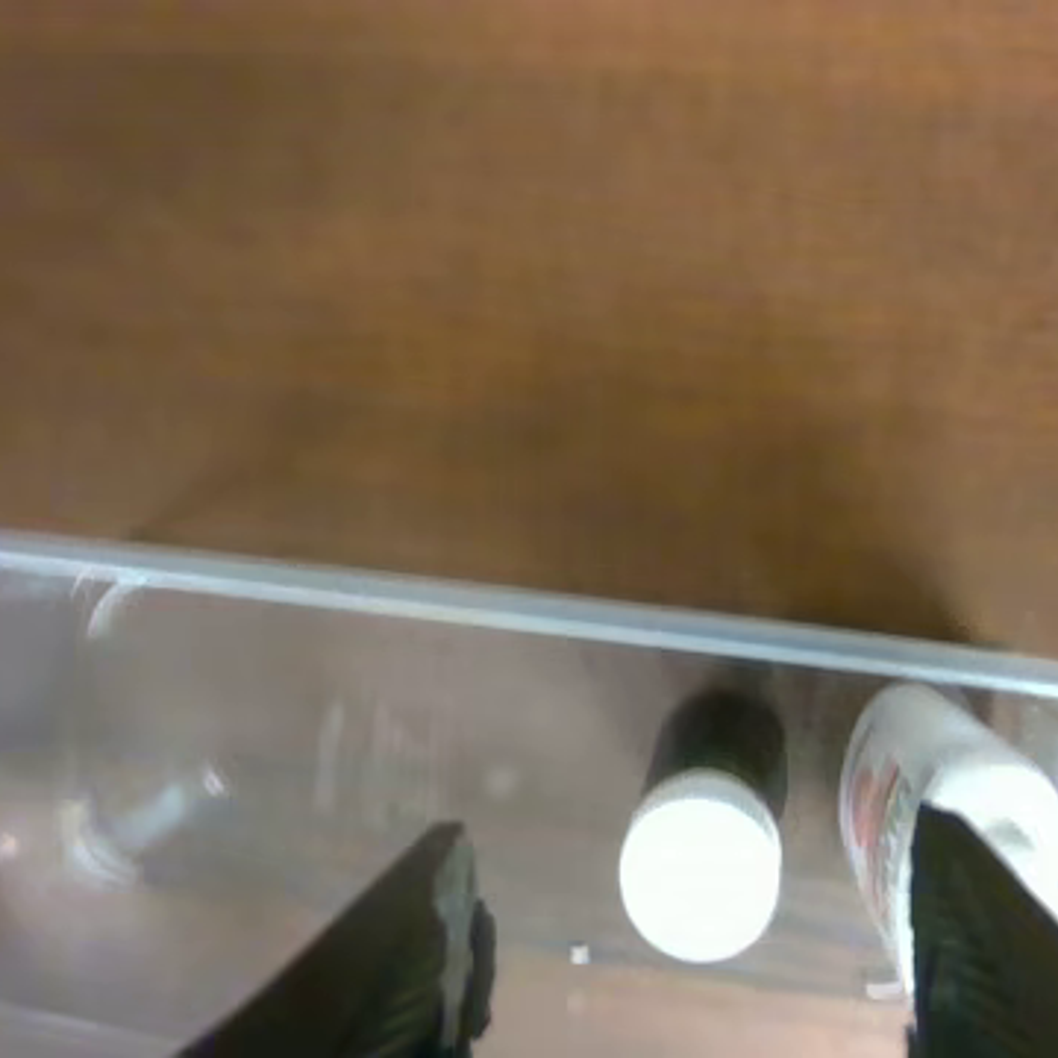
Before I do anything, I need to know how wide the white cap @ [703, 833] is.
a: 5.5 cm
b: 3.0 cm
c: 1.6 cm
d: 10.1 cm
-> b: 3.0 cm
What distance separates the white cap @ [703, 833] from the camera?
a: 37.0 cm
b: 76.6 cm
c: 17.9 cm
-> c: 17.9 cm
